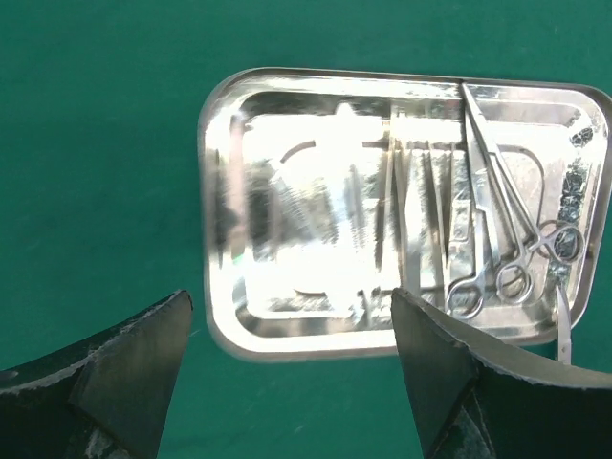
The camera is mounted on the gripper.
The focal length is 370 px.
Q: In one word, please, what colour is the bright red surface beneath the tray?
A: Green
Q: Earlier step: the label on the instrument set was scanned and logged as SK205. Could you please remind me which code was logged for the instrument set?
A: The instrument set was logged as SK205.
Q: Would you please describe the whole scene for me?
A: A shiny metal tray with rounded corners lies on a dark green surface, holding several slender metal instruments, some of them with ring handles. Two dark gripper fingers reach in from the bottom of the view, and the left part of the picture looks blurred with bright glare on the tray.
Q: How far off is the surface at [265, 251] from the steel tray near [220, 191]?
A: ~0.043 m
Q: When you look at this photo, can you tell me which of the two, the surface at [384, 426] or the drape near [96, 143], is positioned farther away from the camera that took it?
A: the surface at [384, 426]
Q: between the surface at [508, 346] and the steel tray near [220, 191] which is further from camera
A: the steel tray near [220, 191]
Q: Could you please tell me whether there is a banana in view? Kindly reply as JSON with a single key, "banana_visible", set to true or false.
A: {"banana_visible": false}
Q: Which sits in front relative to the camera, the surface at [270, 167] or the surface at [276, 442]?
A: the surface at [270, 167]
